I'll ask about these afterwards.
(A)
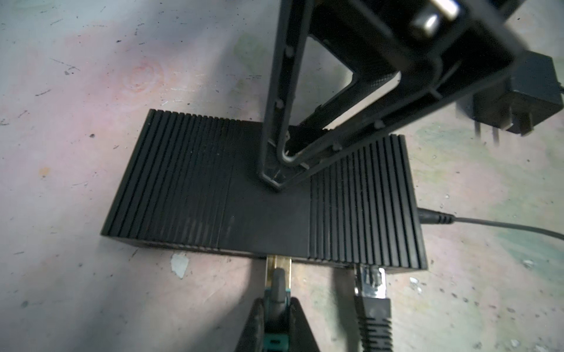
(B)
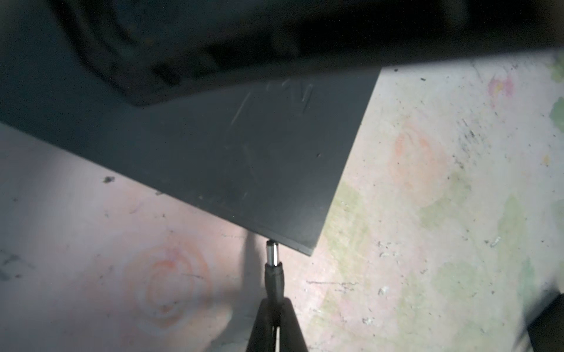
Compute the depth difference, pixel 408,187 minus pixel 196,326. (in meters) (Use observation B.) 0.031
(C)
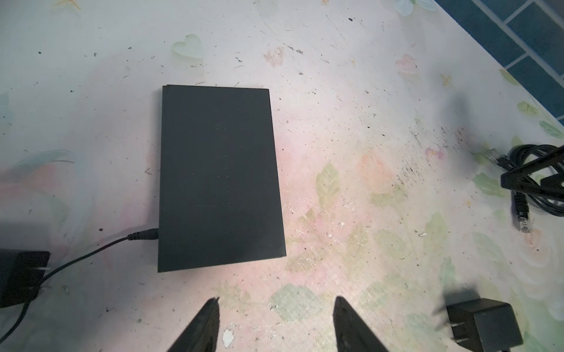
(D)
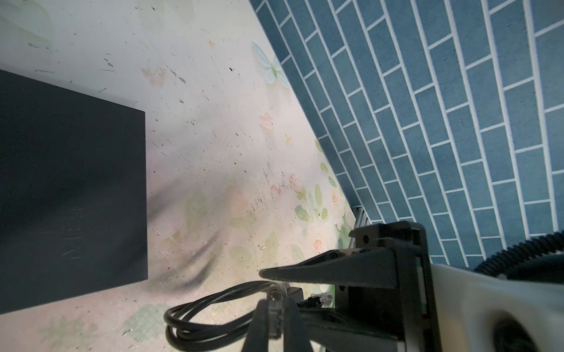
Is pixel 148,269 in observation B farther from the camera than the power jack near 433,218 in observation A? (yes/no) no
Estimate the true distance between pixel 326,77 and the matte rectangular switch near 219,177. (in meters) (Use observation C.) 0.187
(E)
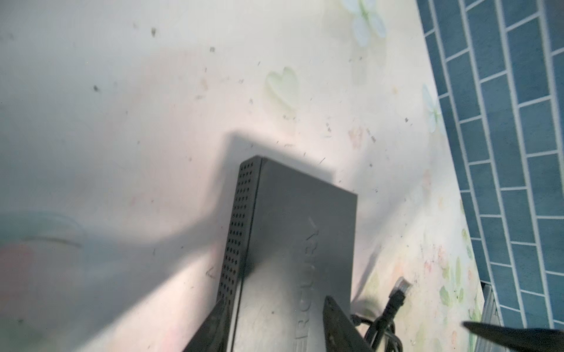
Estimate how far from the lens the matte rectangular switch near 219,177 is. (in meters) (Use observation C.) 0.175
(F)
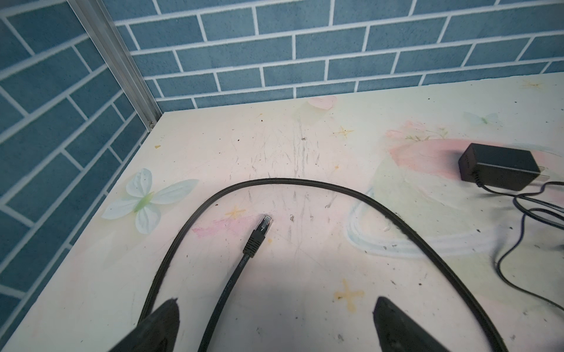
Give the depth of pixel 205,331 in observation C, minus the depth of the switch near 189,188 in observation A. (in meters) -0.026
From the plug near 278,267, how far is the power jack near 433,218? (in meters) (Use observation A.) 0.093
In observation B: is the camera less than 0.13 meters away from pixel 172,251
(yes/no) yes
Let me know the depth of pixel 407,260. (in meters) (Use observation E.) 0.269
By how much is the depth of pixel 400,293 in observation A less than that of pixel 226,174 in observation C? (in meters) 0.072
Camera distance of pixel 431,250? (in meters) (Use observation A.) 0.114
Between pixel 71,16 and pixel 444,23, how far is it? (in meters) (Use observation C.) 0.511
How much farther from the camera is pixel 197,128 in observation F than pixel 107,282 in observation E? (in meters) 0.258
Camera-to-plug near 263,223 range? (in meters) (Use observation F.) 0.206
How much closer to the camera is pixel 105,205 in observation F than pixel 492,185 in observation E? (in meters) 0.167
